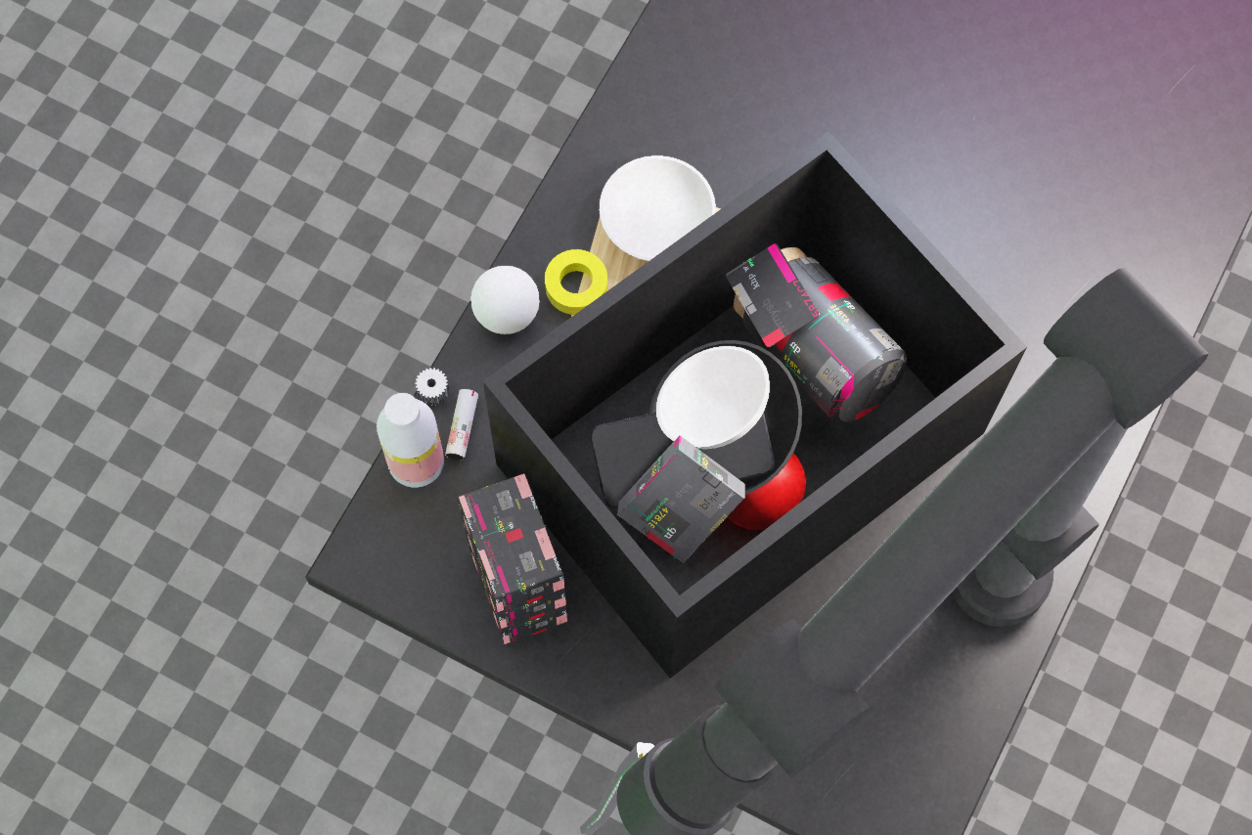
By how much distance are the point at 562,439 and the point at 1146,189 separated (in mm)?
631

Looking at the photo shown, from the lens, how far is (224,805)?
2.709 metres

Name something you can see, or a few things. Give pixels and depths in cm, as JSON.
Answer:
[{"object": "box", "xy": [514, 558], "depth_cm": 176.6}, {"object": "card", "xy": [772, 295], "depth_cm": 185.0}]

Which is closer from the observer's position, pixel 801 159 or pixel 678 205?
pixel 801 159

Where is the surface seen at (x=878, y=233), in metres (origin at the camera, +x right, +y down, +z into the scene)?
(0.224, -0.163, 1.855)

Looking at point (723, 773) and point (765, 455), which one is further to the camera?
point (765, 455)

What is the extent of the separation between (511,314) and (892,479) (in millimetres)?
391

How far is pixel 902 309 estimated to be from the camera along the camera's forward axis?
6.303ft

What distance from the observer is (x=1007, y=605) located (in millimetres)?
1889

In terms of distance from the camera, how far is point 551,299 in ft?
6.612

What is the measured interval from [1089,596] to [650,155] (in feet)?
3.504

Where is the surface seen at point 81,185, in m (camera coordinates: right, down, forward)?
(-0.781, -0.333, 3.010)

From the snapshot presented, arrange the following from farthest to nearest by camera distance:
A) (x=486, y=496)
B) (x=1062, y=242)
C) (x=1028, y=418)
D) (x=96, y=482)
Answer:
(x=96, y=482)
(x=1062, y=242)
(x=486, y=496)
(x=1028, y=418)

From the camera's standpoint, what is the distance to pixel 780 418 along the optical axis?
73.68 inches

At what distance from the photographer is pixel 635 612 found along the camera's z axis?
6.030 ft

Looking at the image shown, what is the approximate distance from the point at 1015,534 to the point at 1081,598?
3.699 feet

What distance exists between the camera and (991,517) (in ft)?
4.323

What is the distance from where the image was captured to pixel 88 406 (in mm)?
2895
